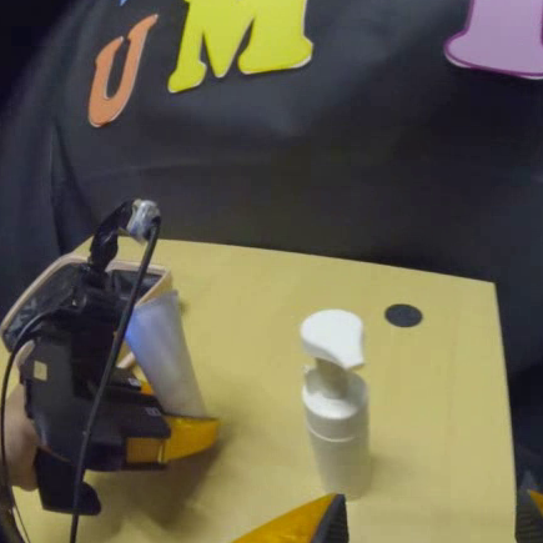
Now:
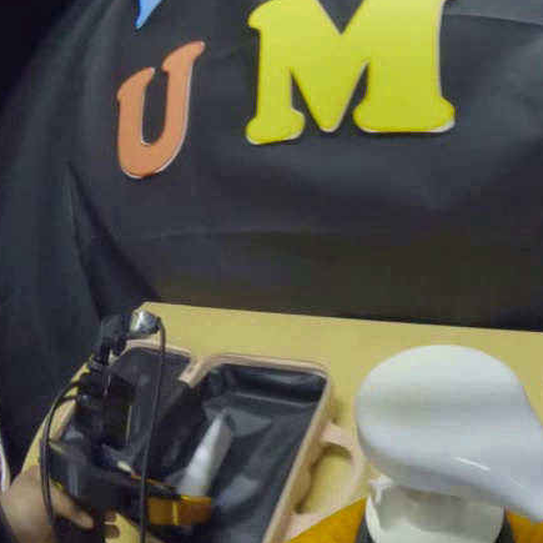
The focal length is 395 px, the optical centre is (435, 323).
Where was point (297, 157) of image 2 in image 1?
[199, 101]
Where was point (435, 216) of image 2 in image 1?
[298, 145]
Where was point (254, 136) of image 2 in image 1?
[172, 86]
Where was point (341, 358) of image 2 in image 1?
[206, 278]
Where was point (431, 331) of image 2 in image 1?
[297, 260]
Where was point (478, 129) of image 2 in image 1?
[331, 60]
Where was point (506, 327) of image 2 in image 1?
[374, 262]
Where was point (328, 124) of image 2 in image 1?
[221, 70]
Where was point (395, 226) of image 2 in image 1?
[266, 156]
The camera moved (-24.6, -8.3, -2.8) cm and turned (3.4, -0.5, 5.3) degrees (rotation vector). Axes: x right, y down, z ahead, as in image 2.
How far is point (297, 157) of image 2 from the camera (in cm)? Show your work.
In image 1: (199, 101)
Lens distortion: too large to triangulate
Depth ≈ 57.5 cm
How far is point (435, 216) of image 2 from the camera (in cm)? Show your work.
In image 1: (298, 145)
Lens distortion: too large to triangulate
Depth ≈ 60.3 cm
